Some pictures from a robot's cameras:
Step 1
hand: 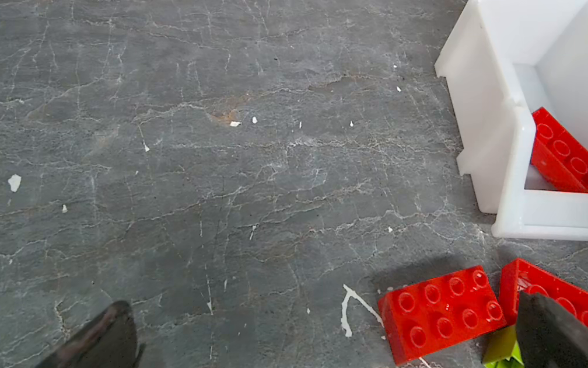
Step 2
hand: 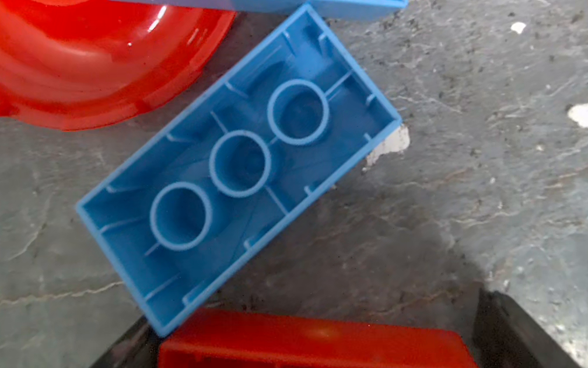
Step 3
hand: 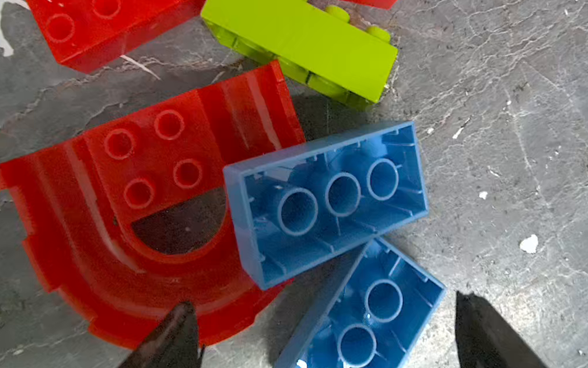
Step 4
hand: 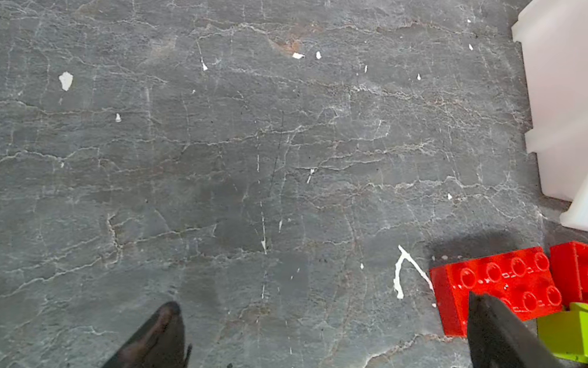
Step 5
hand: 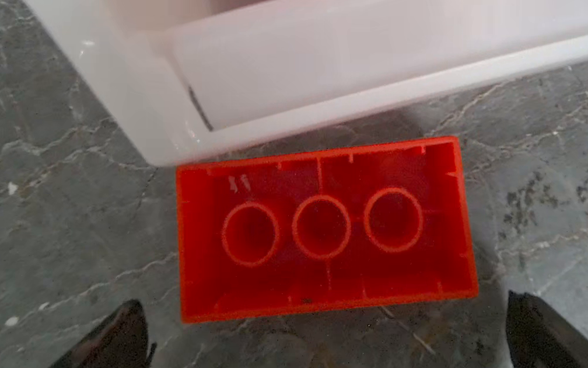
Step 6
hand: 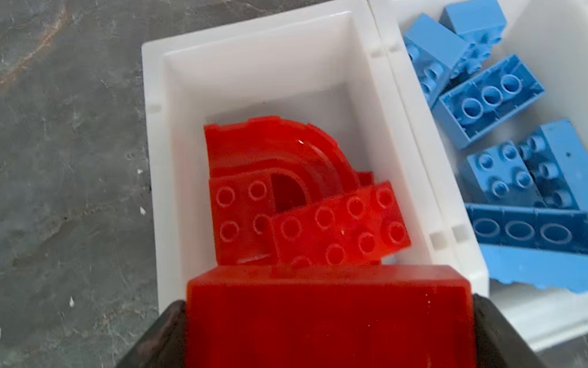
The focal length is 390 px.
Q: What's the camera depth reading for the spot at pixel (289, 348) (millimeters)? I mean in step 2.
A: The z-distance from the camera to the spot at pixel (289, 348) is 88 mm.
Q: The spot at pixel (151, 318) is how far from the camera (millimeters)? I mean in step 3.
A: From where the picture was taken, the spot at pixel (151, 318) is about 152 mm away.
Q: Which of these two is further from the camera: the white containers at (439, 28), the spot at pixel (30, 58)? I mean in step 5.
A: Measured from the camera, the farther of the white containers at (439, 28) and the spot at pixel (30, 58) is the spot at pixel (30, 58).
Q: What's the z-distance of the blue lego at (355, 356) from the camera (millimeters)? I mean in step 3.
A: The distance from the camera to the blue lego at (355, 356) is 138 mm.
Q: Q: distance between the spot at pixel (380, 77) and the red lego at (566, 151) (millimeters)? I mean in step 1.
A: The segment joining the spot at pixel (380, 77) and the red lego at (566, 151) has a length of 151 mm.
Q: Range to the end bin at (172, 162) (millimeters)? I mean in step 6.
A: The z-distance from the camera to the end bin at (172, 162) is 188 mm.
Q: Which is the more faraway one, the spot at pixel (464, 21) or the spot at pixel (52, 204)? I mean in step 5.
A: From the camera's viewpoint, the farther of the spot at pixel (464, 21) and the spot at pixel (52, 204) is the spot at pixel (52, 204).
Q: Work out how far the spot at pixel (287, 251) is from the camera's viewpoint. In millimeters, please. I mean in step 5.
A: The distance from the camera to the spot at pixel (287, 251) is 100 mm.
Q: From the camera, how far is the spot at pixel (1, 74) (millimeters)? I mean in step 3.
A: From the lens, the spot at pixel (1, 74) is about 155 mm away.
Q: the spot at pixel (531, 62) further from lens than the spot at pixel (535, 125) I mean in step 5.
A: Nope
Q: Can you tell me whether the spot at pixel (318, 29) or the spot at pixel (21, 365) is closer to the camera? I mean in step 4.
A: Of the spot at pixel (318, 29) and the spot at pixel (21, 365), the camera is closer to the spot at pixel (21, 365).
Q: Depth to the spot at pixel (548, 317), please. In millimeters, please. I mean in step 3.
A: Looking through the camera, the spot at pixel (548, 317) is about 164 mm away.
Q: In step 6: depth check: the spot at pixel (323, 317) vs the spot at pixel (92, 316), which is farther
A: Given the spot at pixel (323, 317) and the spot at pixel (92, 316), the farther one from the lens is the spot at pixel (92, 316).
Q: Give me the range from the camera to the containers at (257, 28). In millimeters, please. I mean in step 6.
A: Along the camera's viewing axis, the containers at (257, 28) is 196 mm out.
